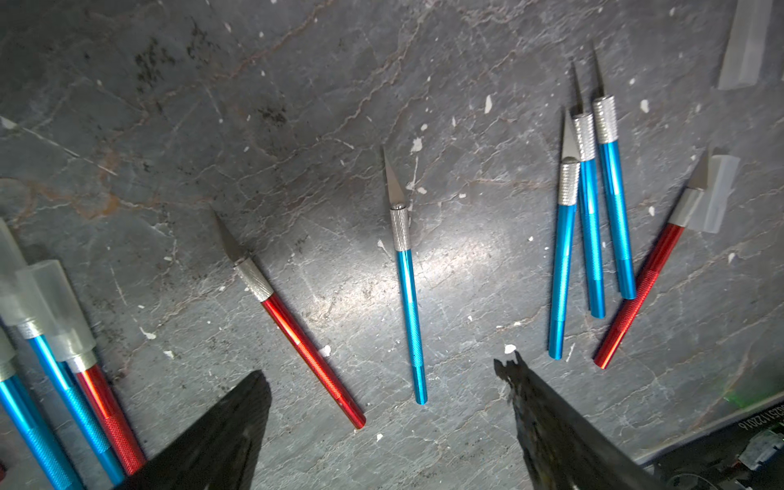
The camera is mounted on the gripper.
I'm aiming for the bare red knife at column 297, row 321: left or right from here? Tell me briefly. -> For the bare red knife at column 297, row 321, it's left.
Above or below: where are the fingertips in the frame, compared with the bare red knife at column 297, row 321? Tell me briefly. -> The fingertips appear below the bare red knife at column 297, row 321 in the frame.
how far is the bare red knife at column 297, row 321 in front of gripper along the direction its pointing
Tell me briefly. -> 4.5 cm in the pointing direction.
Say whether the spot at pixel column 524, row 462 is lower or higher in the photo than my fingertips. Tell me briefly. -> The spot at pixel column 524, row 462 is lower in the photo.
